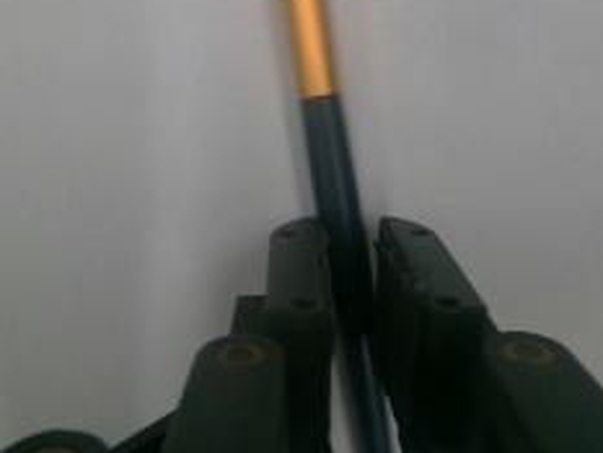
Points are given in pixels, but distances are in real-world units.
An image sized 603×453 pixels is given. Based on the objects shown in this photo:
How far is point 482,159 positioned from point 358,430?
0.180ft

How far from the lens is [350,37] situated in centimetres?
10.2

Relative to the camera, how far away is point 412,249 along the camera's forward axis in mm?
83

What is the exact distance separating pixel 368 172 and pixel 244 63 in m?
0.030

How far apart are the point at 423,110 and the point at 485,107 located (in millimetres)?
12

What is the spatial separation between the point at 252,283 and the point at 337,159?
2.9 cm

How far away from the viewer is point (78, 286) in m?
0.107

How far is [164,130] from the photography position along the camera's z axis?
0.102 metres

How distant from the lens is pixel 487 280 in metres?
0.111

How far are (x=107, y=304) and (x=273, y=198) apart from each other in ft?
0.124

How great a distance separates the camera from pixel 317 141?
10.3 cm

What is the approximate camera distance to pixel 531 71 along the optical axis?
10.4 cm

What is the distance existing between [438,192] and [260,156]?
0.034 m

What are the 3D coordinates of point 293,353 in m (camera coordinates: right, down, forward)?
(-0.001, 0.016, 0.071)

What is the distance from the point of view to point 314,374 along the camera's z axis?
0.071m

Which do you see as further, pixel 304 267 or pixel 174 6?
pixel 174 6

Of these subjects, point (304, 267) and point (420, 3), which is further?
point (420, 3)

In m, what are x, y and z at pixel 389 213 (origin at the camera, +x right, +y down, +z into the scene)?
(0.016, -0.002, 0.105)

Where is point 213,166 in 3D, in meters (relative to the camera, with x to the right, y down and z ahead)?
(-0.016, -0.011, 0.104)

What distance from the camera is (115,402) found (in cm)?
11.1
